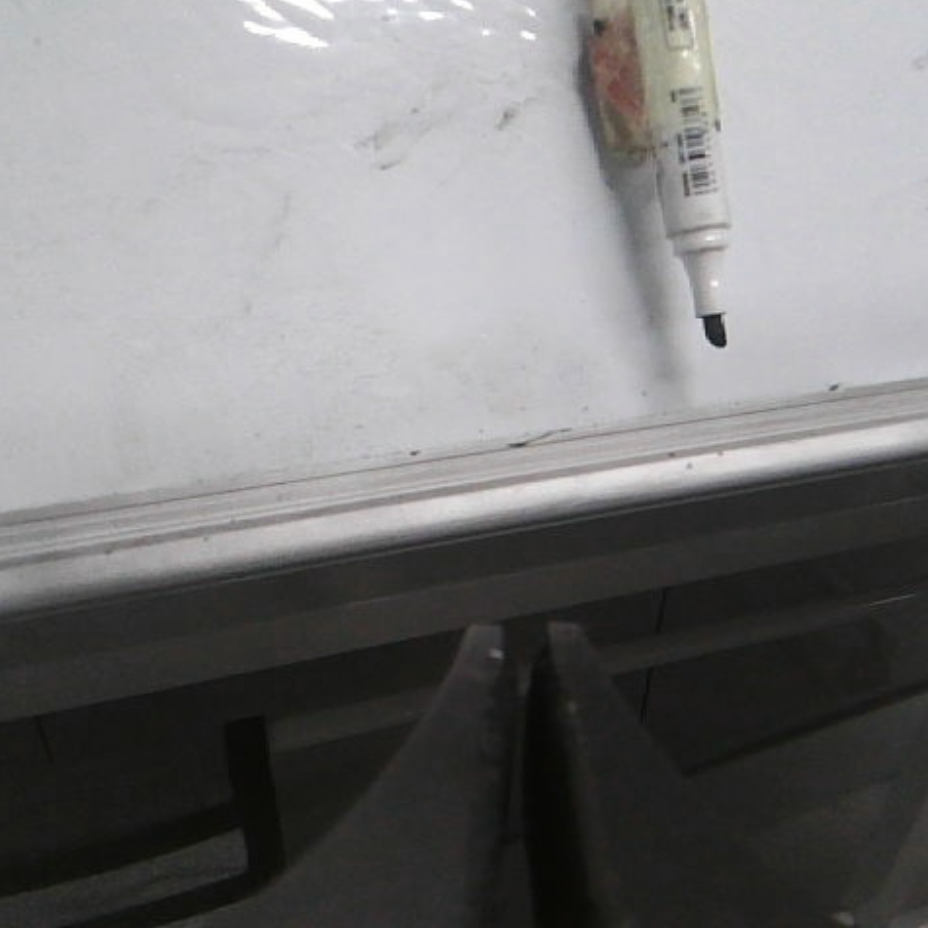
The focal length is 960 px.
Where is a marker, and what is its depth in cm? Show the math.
Position in the image: (671, 18)
Opposite edges: (656, 171), (722, 162)
Apparent size = √((722 - 656)² + (171 - 162)²) = 67 px
Physical size ≈ 1.5 cm
Depth = focal length · physical size / apparent size = 960 · 1.5 / 67 = 21.5 cm
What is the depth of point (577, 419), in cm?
21.6
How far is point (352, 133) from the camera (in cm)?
20.7
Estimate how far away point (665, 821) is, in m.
0.07
